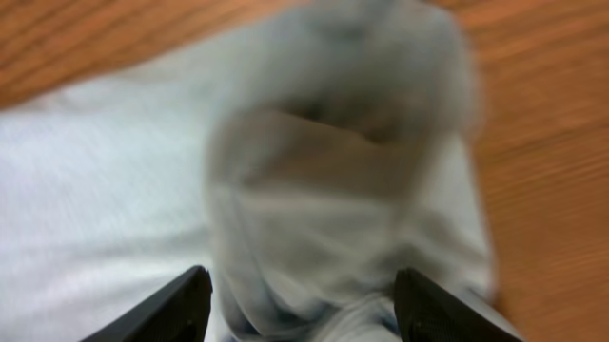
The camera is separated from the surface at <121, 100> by 144 mm.
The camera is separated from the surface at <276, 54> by 135 mm.
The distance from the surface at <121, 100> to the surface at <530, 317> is 247 mm.
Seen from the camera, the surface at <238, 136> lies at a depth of 147 mm.
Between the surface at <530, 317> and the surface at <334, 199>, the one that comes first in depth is the surface at <334, 199>.
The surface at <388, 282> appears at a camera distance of 166 mm.
